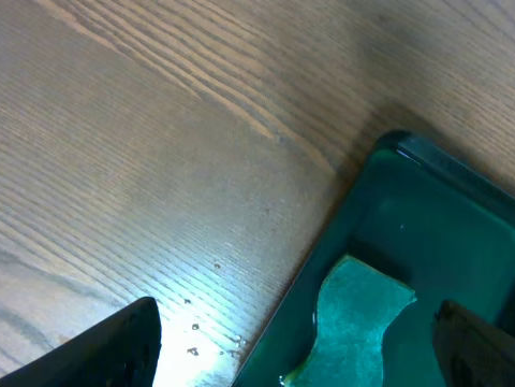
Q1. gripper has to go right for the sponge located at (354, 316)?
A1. yes

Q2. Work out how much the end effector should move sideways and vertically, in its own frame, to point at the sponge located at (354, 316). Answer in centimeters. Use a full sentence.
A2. The sideways and vertical offset from the gripper's axis to the sponge located at (354, 316) is 4.5 centimeters right and 13.4 centimeters down.

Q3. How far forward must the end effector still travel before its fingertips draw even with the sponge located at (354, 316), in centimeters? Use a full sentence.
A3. Ignoring sideways offset, the sponge located at (354, 316) is ahead of the fingertips along the gripper's pointing direction by 13.3 centimeters.

